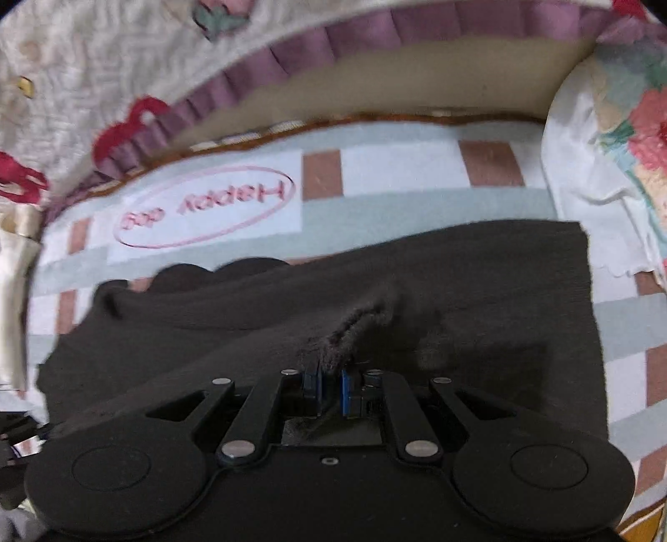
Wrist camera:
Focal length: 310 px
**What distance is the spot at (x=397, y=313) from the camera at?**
about 25 centimetres

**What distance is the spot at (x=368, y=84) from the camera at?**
about 29 centimetres

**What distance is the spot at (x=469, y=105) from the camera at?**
about 31 centimetres

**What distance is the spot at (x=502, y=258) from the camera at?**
about 25 centimetres

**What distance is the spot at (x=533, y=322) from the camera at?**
about 23 centimetres

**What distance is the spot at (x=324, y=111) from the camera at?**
about 34 centimetres

